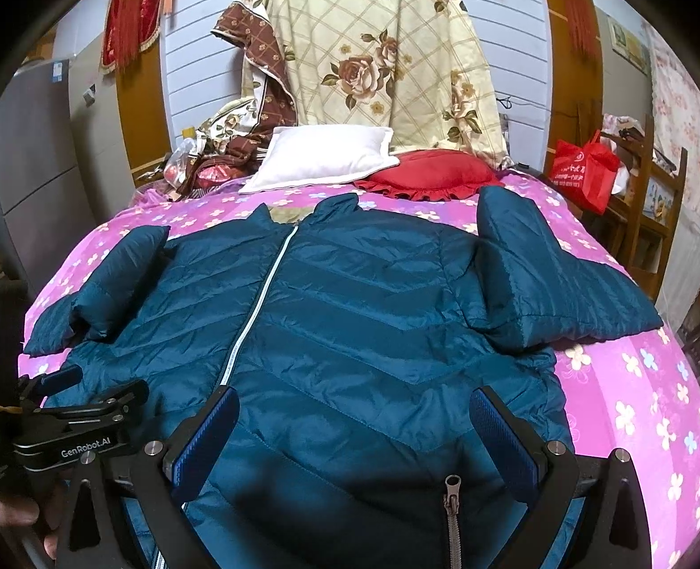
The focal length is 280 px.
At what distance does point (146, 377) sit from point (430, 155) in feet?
2.518

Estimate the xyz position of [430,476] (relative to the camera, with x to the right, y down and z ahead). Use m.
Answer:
(0.051, 0.117, 0.134)

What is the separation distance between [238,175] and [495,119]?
87.5 cm

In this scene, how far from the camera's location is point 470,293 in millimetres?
280

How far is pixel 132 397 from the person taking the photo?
0.135m

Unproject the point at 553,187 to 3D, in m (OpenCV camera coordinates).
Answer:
(0.878, -0.447, 0.909)

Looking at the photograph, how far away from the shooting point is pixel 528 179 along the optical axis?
0.743m

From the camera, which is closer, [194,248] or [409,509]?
[409,509]

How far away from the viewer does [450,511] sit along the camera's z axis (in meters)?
0.114

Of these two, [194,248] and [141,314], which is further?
[194,248]

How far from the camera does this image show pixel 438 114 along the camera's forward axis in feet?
2.868

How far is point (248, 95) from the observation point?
0.847 meters

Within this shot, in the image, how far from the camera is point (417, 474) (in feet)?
0.445

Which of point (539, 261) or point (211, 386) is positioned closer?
point (211, 386)

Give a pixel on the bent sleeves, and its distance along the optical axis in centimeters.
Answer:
(540,279), 21.1 centimeters

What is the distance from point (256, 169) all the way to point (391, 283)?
2.614ft

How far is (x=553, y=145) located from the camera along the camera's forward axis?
899 millimetres

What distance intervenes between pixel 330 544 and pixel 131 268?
1.232 feet
